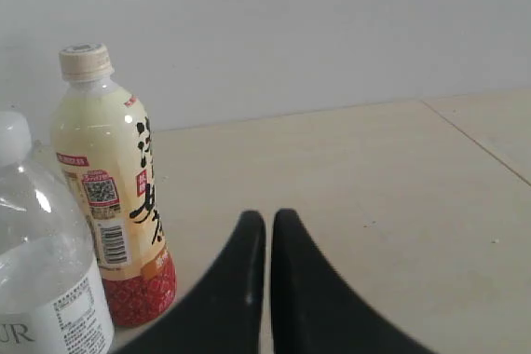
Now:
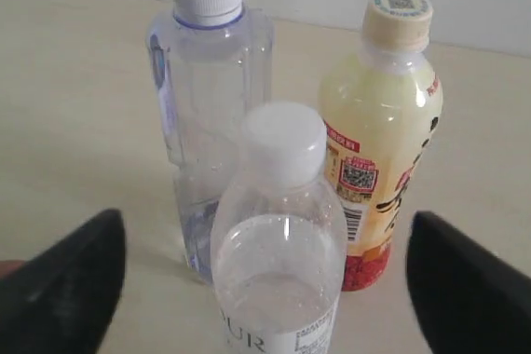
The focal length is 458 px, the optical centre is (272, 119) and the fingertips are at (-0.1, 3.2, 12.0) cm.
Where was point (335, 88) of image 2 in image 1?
[57, 125]
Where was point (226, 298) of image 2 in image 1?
out of view
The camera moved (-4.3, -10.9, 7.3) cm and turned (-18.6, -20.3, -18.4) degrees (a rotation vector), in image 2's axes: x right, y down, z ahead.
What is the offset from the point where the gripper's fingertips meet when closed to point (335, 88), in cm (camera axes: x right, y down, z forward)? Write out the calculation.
Same point in image 1: (57, 125)
Lens distortion: small
With the camera's turn undone = (57, 125) rotated by (18.6, 20.3, 18.4) degrees = (256, -63)
Disparity in y = -63 − 88 = -151 px
Pixels from centre = -63 − 119 = -182 px
Depth = (focal length × move down − pixels from centre × move ahead) / disparity = (458 × (-10.9) − (-182) × 7.3) / (-151) = (-4992.2 − (-1328.6)) / (-151) = -3663.6 / (-151) = 24.3 cm
Right of the camera = (x − centre x) × depth / focal length = (335 − 272) × 24.3 / 458 = 3.3 cm
Down from the camera = (y − centre y) × depth / focal length = (88 − 119) × 24.3 / 458 = -1.6 cm
From the fingertips = (right, down, depth) − fingertips = (3.3, -1.6, 24.3) − (-0.1, 3.2, 12.0) = (3.4, -4.8, 12.3) cm
Would the fingertips close on that exact spot? no
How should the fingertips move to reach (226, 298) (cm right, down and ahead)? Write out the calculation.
Same point in image 1: out of view, so can't triangulate
Depth by eye ≈ 19.8 cm
Right of the camera = (x − centre x) × depth / focal length = (226 − 272) × 19.8 / 458 = -2.0 cm
Down from the camera = (y − centre y) × depth / focal length = (298 − 119) × 19.8 / 458 = 7.7 cm
From the fingertips = (right, down, depth) − fingertips = (-2.0, 7.7, 19.8) − (-0.1, 3.2, 12.0) = (-1.9, 4.5, 7.8) cm
Would the fingertips close on that exact spot? no
